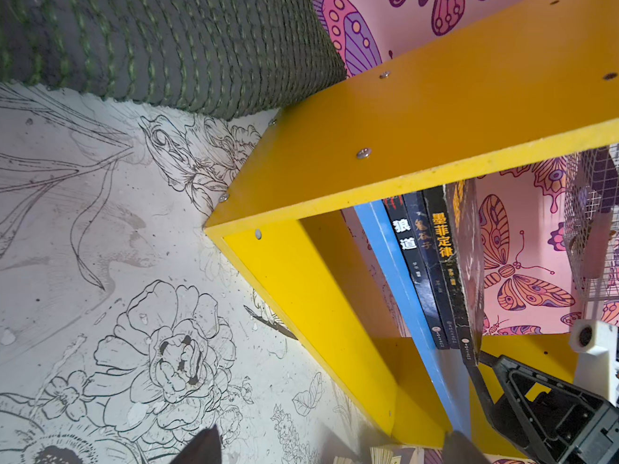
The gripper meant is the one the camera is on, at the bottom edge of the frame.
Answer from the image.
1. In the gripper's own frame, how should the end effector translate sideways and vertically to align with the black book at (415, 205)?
Right: 62 millimeters / up: 26 millimeters
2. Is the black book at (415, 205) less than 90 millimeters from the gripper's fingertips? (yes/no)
No
